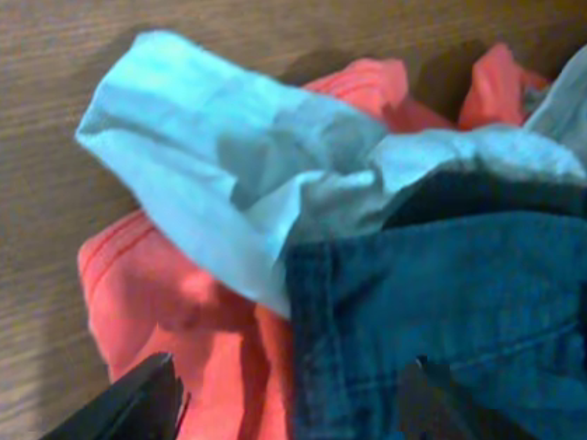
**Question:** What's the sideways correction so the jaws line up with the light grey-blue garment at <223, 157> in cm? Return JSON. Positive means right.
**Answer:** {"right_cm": -2.4}

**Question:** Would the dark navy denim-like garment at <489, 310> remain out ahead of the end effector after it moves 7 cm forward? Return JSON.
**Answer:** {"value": false}

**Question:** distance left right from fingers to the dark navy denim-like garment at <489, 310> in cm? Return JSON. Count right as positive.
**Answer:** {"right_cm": 6.0}

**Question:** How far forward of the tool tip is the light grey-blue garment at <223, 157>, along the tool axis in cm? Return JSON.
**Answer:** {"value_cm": 8.3}

